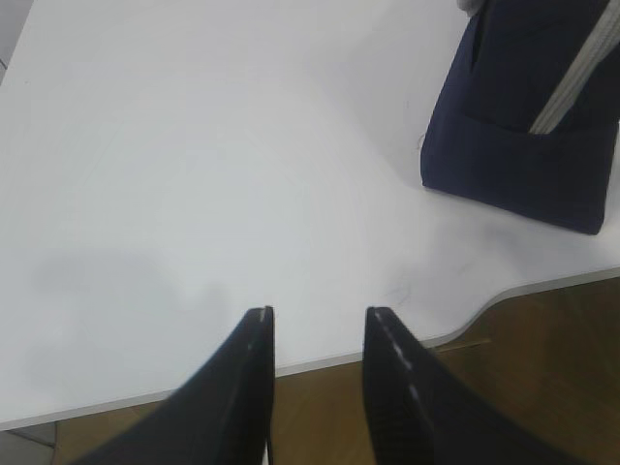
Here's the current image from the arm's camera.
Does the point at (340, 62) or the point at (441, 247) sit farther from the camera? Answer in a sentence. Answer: Looking at the point at (340, 62) and the point at (441, 247), the one further back is the point at (340, 62).
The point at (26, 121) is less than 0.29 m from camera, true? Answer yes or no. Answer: no
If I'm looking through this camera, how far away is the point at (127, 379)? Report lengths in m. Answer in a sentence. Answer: Relative to the camera, the point at (127, 379) sits at a depth of 0.371 m.
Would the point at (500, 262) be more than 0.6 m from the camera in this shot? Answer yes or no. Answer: no
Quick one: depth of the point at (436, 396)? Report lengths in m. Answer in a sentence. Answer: In camera coordinates, the point at (436, 396) has a depth of 0.078 m.
